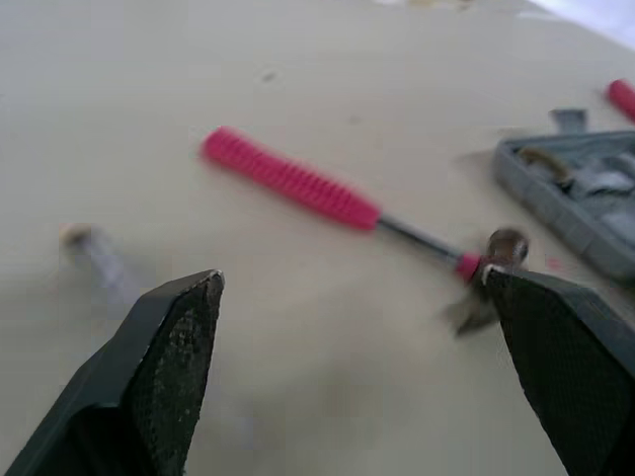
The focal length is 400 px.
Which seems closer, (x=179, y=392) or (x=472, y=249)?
(x=179, y=392)

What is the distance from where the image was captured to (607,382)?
6.1cm

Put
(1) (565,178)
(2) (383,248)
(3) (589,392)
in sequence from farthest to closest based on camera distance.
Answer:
1. (1) (565,178)
2. (2) (383,248)
3. (3) (589,392)

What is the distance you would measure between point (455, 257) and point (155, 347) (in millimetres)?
149

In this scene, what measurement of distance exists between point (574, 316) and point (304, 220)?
125 mm

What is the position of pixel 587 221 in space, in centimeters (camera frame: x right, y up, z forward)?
(14.4, 0.9, 21.2)

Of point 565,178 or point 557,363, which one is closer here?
point 557,363

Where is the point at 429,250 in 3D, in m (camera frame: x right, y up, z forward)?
(0.051, -0.006, 0.184)

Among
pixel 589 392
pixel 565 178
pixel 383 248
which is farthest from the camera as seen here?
pixel 565 178

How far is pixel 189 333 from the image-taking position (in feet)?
0.253

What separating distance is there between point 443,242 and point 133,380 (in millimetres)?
156

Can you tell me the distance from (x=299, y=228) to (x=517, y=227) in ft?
0.401

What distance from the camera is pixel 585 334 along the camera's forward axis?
64mm

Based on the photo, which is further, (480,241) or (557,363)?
(480,241)

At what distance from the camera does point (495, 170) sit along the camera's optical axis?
0.252 meters

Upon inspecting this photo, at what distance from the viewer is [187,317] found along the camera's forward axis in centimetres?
7.7

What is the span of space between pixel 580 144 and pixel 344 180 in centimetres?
19.5

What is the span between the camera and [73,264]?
0.437ft

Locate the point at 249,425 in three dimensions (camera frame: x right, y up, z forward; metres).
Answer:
(-0.018, -0.050, 0.107)

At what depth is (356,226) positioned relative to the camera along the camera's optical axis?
187mm

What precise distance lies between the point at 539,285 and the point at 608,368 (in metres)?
0.022

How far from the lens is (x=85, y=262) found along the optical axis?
0.442ft

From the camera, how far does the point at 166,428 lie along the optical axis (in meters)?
0.065
